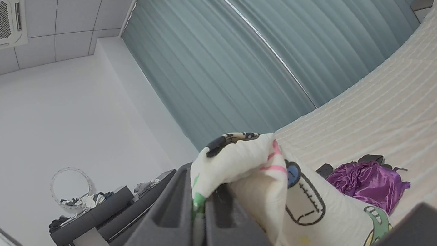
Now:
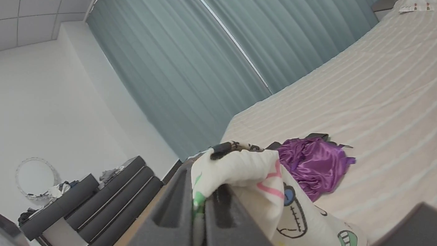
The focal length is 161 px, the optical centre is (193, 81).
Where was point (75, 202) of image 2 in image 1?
[108, 212]
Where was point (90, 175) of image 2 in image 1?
[125, 187]
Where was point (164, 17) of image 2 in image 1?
[199, 30]
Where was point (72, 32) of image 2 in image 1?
[108, 47]
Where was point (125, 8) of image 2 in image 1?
[159, 23]
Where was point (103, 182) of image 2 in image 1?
[138, 194]
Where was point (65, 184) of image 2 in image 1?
[99, 195]
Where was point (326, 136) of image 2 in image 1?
[381, 158]
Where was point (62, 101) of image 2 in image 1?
[99, 113]
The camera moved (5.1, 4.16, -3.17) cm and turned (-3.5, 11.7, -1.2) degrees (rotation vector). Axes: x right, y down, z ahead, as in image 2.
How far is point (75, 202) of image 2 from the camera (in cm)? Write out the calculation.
Match in image 1: (108, 212)
Lens distortion: too large to triangulate
Depth ≈ 112.5 cm
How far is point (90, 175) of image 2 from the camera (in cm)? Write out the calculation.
Match in image 1: (125, 187)
Lens distortion: too large to triangulate
Depth ≈ 141.7 cm
